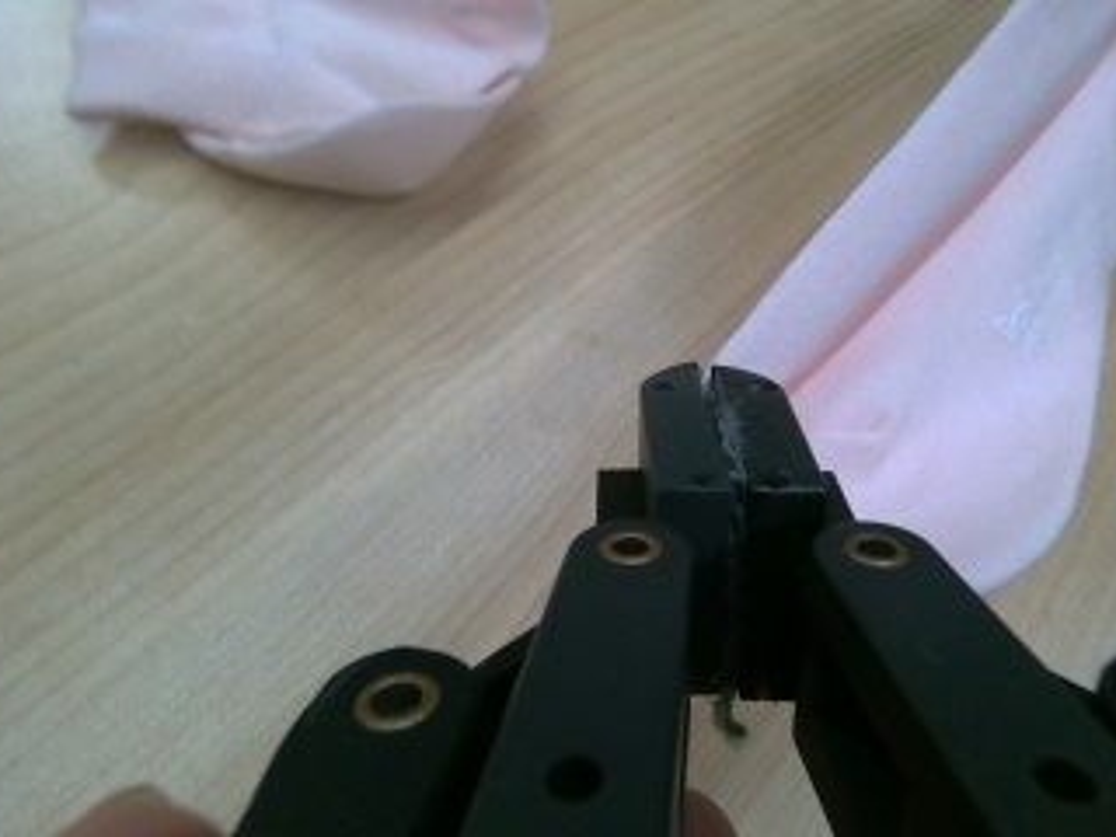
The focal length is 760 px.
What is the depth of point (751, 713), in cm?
12.4
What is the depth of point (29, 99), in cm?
15.5
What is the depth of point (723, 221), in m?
0.183
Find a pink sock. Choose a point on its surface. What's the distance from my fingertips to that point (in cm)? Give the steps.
Where the fingertips would meet: at (696, 469), depth ≈ 11.4 cm
Pink sock: at (329, 95), depth ≈ 15.3 cm
Ahead = object depth - fingertip depth = 15.3 - 11.4 = 3.9 cm
Right of the fingertips ≈ -7.1 cm
Down from the fingertips ≈ -7.3 cm
Distance = √(ahead² + right² + down²) = √(3.9² + (-7.1)² + (-7.3)²) = 10.9 cm
